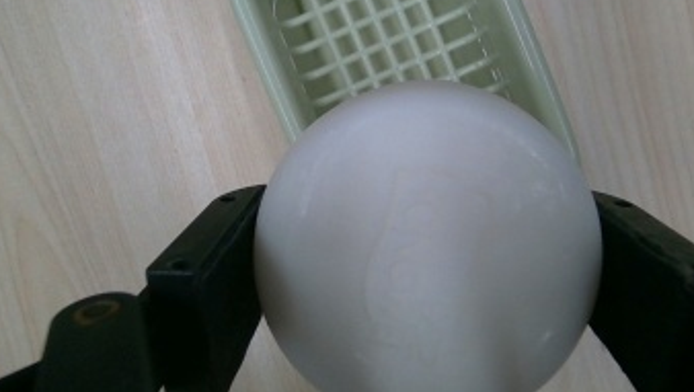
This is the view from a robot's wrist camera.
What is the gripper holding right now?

A smooth white ball

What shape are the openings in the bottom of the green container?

The openings are roughly square, forming a grid.

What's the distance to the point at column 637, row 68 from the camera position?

165 millimeters.

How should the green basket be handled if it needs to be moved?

Lift it by its rim

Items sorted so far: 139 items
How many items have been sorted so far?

139 items

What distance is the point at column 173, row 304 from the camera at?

67 millimeters.

